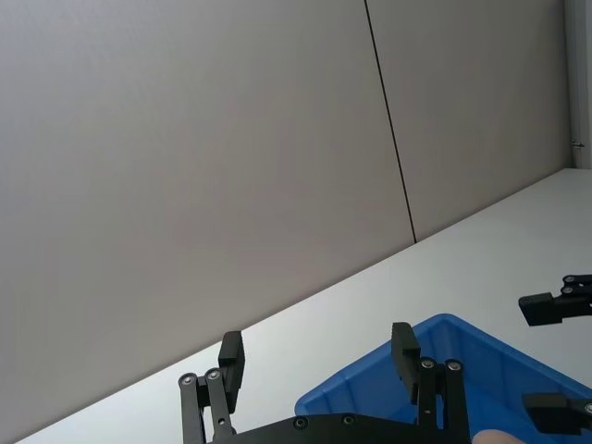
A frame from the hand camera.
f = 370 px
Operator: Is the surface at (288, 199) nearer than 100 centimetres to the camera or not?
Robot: yes
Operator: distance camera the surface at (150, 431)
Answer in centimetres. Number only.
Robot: 42.3
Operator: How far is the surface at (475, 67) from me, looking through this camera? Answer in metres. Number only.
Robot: 0.658
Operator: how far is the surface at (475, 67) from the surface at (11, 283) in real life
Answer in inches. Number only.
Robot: 31.3
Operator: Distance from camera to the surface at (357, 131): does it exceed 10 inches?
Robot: yes
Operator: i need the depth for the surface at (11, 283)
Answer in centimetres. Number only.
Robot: 44.6
